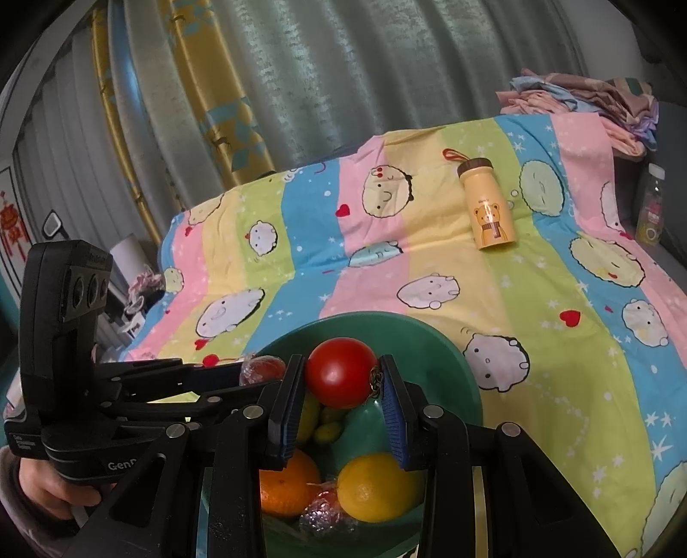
If the photo were cut along a vertical line running between the yellow fruit near (375, 491) and the yellow bear bottle near (490, 213), which piece would hold the yellow fruit near (375, 491), the left or right one?
left
If a depth cutoff kept only the closer of the yellow bear bottle near (490, 213) and the red tomato near (339, 365), would the yellow bear bottle near (490, 213) be kept?
no
Suppose the image were accidentally flipped horizontally. Would the yellow bear bottle near (490, 213) then show up to the right or left of the yellow fruit near (375, 491)?
left
